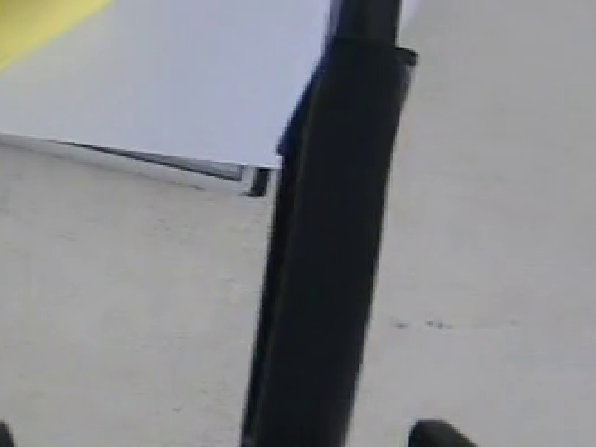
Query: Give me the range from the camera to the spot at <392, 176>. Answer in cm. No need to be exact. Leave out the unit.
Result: 35
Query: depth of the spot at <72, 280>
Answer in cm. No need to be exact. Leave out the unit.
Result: 33
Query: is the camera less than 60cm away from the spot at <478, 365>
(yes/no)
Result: Yes.
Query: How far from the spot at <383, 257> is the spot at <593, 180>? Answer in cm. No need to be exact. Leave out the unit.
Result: 9
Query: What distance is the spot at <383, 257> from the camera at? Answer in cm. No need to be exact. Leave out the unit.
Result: 35
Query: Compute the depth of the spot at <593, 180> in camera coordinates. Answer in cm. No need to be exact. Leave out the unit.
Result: 36
